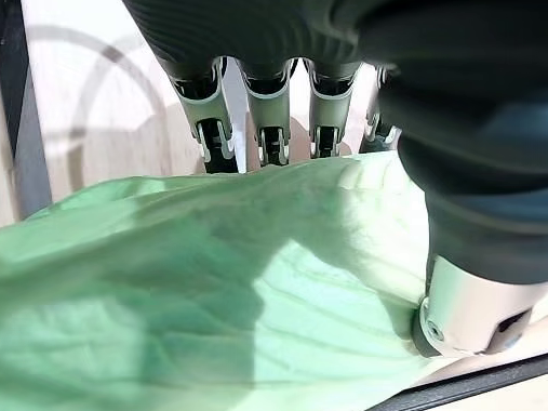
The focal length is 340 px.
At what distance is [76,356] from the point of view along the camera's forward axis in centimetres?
10.2

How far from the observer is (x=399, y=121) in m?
0.07

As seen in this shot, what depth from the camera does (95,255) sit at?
11.2cm

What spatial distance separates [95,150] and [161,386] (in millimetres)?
126

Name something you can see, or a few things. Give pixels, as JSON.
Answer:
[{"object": "leaf", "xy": [159, 316]}]

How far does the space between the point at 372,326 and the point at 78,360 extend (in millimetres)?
90

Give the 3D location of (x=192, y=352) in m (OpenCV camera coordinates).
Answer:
(-0.026, 0.046, 0.104)

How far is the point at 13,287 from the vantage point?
0.11 meters

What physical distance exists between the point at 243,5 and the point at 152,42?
36 millimetres

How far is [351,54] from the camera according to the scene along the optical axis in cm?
8.0

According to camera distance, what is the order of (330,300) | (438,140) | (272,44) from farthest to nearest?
(330,300) → (272,44) → (438,140)

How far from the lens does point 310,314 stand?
10.6cm

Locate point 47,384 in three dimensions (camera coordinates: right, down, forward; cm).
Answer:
(-6.6, 5.2, 9.9)

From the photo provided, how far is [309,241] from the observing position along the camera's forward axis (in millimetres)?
109

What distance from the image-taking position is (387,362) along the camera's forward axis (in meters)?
0.10

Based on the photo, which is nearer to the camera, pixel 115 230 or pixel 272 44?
pixel 272 44

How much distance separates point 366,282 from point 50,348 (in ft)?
0.32

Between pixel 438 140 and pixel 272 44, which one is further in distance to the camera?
pixel 272 44
